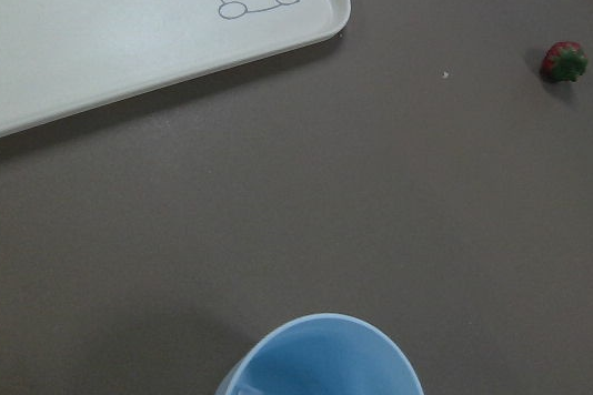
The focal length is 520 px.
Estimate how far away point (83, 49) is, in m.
0.280
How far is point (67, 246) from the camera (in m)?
0.240
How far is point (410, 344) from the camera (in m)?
0.283
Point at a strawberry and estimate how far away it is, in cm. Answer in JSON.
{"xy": [564, 62], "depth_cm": 39.9}
